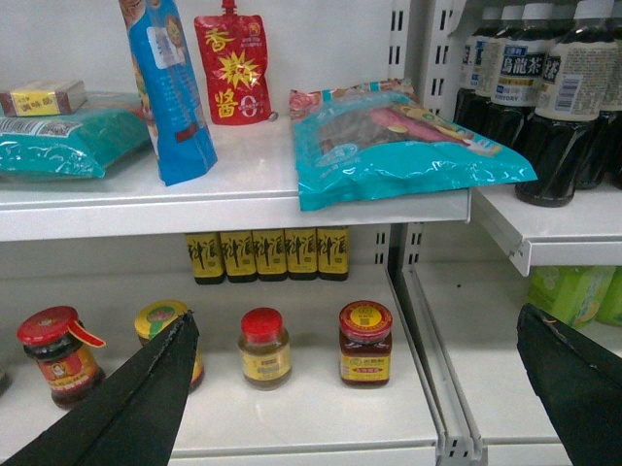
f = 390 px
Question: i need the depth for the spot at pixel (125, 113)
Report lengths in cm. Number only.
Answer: 44.4

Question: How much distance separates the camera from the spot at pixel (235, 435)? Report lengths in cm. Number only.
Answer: 48.8

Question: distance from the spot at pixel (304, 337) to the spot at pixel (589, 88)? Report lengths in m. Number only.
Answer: 0.494

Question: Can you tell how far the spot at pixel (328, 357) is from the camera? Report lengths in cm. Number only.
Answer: 59.7

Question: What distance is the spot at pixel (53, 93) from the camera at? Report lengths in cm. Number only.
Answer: 39.1

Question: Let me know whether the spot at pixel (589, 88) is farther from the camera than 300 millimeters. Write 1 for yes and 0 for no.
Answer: 1

